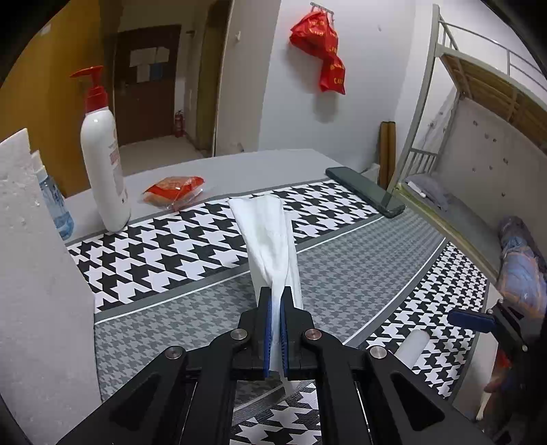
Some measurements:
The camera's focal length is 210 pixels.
**Question:** Tell me the distance from the camera to the folded white cloth at x=270, y=236. [mm] No need to be exact.
**Answer:** about 134 mm

**Question:** Which has the larger depth value, pixel x=257, y=332 or the red snack packet at x=173, y=187?
**Answer:** the red snack packet at x=173, y=187

**Question:** Tell me the distance from the camera to pixel x=266, y=129. [mm] No need to be exact.
**Answer:** about 1188 mm

